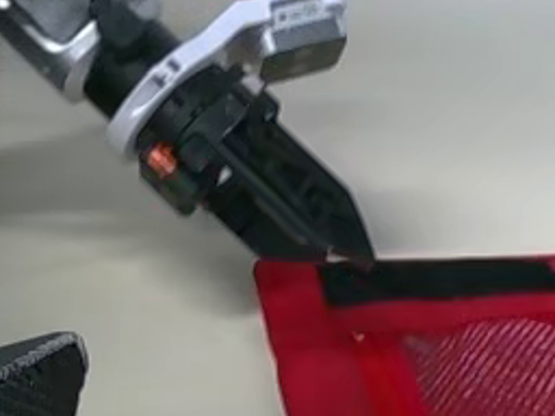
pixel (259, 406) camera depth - 339 millimeters
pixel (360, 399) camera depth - 341 millimeters
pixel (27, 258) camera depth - 393 millimeters
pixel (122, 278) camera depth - 390 millimeters
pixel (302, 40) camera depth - 380 millimeters
